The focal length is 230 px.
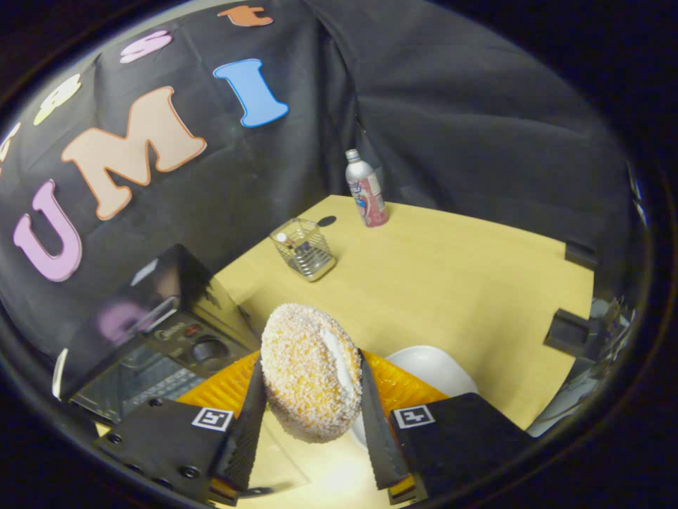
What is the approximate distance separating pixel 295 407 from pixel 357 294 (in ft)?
0.903

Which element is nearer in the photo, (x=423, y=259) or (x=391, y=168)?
(x=423, y=259)

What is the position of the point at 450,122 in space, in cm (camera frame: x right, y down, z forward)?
(36.8, -47.7, 55.4)

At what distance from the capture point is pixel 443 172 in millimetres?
711

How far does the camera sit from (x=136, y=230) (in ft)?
1.421

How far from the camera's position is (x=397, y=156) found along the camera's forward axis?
0.776 metres

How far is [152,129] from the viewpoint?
0.357 m

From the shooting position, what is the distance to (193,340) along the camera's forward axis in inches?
5.98

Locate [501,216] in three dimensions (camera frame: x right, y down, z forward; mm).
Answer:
(585, -159, 666)

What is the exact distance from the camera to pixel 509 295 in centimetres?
26.2

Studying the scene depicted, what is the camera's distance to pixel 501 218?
0.671 m

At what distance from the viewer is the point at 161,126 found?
0.370 metres

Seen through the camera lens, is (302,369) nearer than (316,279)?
Yes

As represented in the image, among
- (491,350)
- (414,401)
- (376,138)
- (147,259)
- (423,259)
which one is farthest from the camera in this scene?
(376,138)

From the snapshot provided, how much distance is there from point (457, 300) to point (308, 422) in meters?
0.275

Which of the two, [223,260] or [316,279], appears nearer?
[316,279]

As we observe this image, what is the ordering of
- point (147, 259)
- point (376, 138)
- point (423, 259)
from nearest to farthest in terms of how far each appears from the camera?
1. point (423, 259)
2. point (147, 259)
3. point (376, 138)

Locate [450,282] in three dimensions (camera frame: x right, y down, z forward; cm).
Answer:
(17.0, 4.6, 31.9)

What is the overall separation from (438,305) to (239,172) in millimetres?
607

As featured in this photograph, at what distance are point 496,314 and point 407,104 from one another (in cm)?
74.5

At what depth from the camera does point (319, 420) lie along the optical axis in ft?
0.268

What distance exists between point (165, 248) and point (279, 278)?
0.363 m

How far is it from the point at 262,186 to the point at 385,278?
0.486 m
